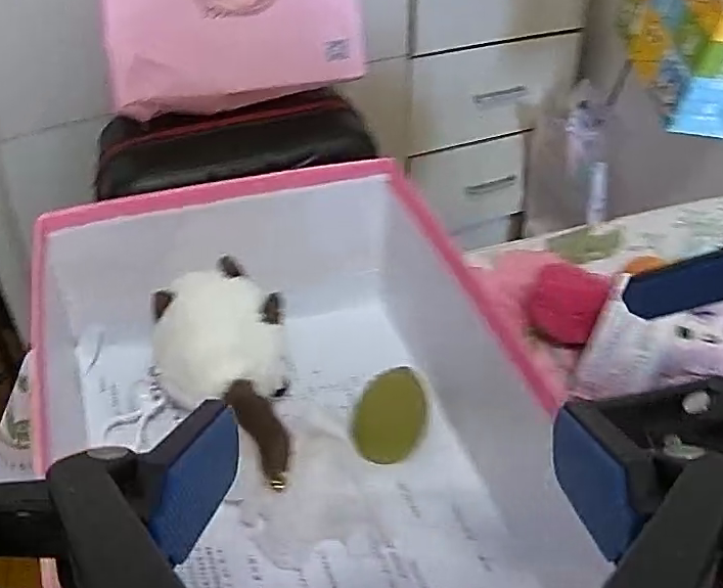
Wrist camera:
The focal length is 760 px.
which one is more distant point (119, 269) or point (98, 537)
point (119, 269)
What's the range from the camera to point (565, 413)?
0.140 metres
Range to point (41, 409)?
0.288 metres
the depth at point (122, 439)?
0.404 metres
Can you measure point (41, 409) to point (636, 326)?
0.320 metres
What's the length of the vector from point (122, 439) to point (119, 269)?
0.095 metres
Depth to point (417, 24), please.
1.113 metres
